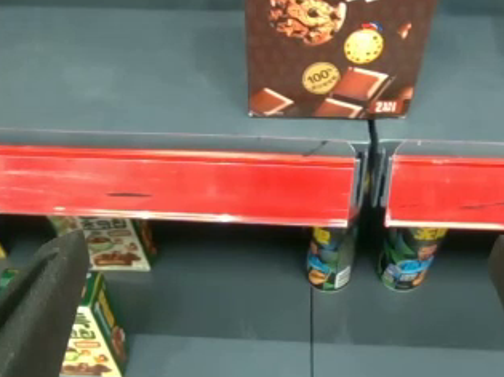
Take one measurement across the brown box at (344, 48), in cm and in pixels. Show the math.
Physical span ~ 9.5 cm
Endpoints: (247, 48), (424, 48)
Span in pixels = 424 - 247 = 177 px
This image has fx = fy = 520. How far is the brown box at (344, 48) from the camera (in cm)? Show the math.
Depth = focal length * physical span / span in pixels = 520 * 9.5 / 177 = 27.9 cm
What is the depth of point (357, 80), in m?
0.292
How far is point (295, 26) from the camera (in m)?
0.270
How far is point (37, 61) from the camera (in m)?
0.332
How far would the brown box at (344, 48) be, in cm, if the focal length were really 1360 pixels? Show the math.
Depth = focal length * physical span / span in pixels = 1360 * 9.5 / 177 = 73.0 cm
